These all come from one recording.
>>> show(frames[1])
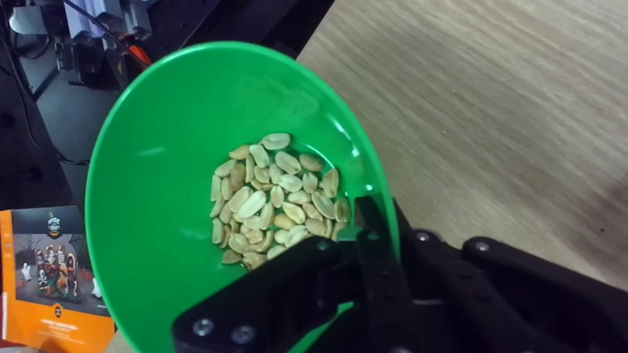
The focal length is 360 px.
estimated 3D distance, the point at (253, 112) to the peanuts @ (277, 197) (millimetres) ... 47
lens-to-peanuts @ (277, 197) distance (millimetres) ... 197
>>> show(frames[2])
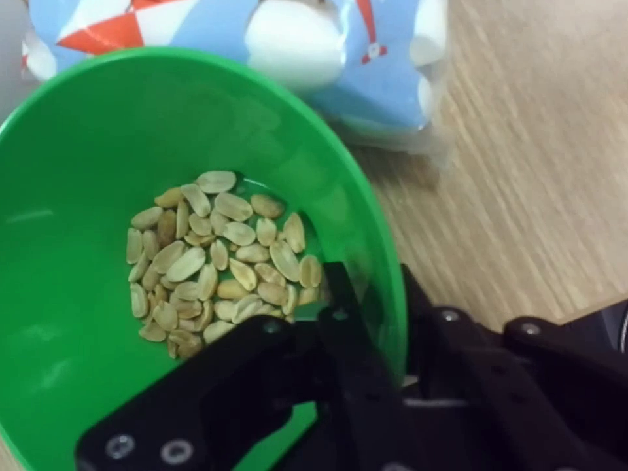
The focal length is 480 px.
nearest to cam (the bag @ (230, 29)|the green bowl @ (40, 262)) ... bag
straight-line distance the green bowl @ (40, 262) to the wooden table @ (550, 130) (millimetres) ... 197
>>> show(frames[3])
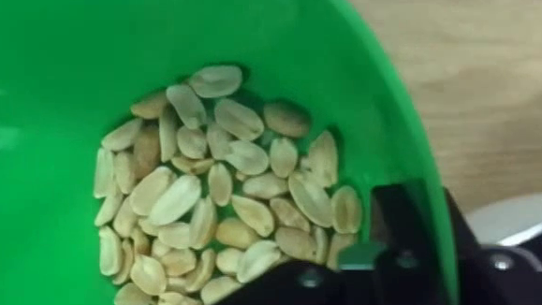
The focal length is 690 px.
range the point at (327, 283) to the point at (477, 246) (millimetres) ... 35
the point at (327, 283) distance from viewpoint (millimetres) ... 119
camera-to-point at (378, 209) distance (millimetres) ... 158
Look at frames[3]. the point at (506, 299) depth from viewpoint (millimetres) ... 113
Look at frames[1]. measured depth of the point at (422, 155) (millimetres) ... 201
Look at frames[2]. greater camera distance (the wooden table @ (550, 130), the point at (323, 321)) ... wooden table @ (550, 130)
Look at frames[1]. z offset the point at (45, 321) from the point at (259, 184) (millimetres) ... 433
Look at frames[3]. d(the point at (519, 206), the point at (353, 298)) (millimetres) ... 174
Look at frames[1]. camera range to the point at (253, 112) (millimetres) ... 180
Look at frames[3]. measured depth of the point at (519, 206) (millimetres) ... 275
